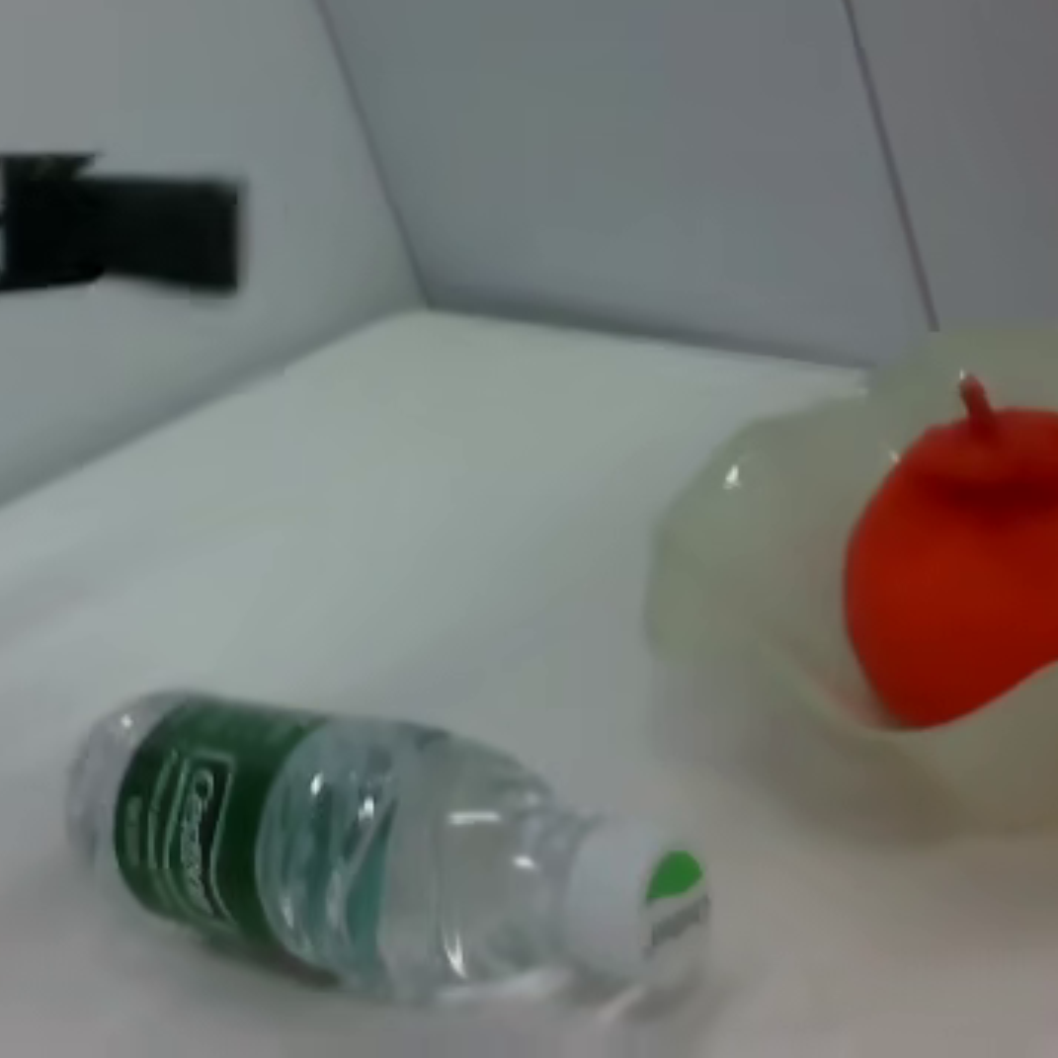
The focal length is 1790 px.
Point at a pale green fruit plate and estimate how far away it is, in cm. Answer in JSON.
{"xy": [757, 529], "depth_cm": 50.5}
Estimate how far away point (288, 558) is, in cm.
71.9
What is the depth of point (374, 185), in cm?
100.1
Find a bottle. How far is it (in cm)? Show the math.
Position in the image: (374, 852)
Opposite edges: (360, 993), (414, 722)
Size in the image = √((414 − 360)² + (993 − 722)²) = 276 px
Physical size ≈ 6.2 cm
Depth = focal length × physical size / size in the image = 1790 × 6.2 / 276 = 40.2 cm
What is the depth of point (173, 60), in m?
0.938
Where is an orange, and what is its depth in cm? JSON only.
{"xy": [1026, 573], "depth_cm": 42.4}
